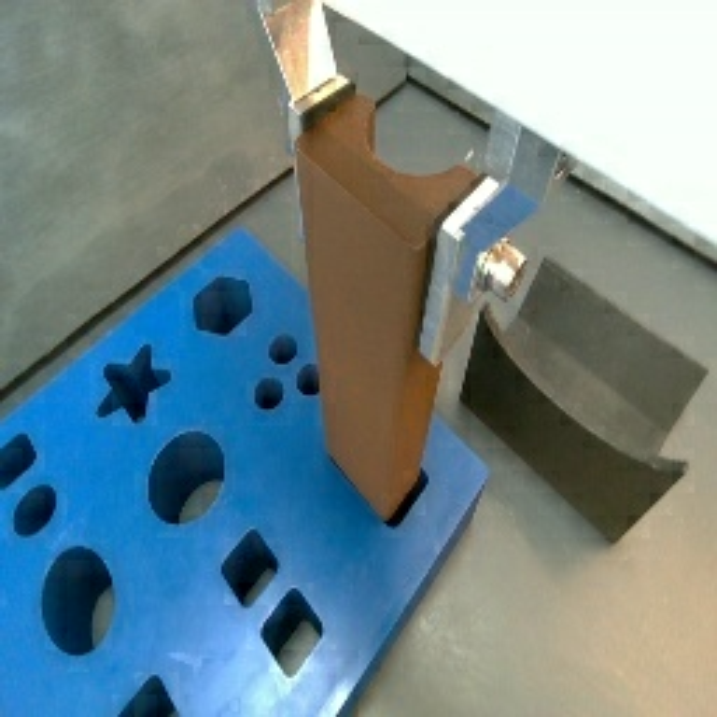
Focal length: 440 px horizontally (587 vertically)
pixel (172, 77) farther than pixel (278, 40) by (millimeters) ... 256
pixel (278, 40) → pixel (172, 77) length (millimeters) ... 313
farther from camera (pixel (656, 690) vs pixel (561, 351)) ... pixel (561, 351)
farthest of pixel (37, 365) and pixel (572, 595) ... pixel (37, 365)
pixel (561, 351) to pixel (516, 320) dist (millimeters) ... 37
